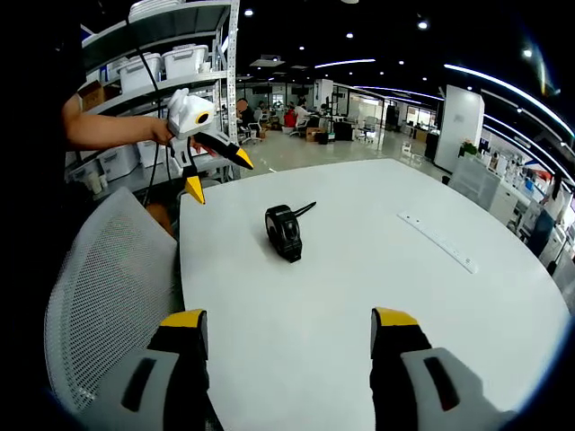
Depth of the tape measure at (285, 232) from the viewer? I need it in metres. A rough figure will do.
Maybe 0.34 metres.
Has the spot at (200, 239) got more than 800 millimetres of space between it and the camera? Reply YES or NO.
NO.
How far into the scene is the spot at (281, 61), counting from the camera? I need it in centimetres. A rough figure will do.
It's 403 centimetres away.
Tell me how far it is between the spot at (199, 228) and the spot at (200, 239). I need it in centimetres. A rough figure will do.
Roughly 5 centimetres.
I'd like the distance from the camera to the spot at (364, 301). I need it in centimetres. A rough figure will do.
28 centimetres, roughly.
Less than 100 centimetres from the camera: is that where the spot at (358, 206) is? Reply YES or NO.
YES.
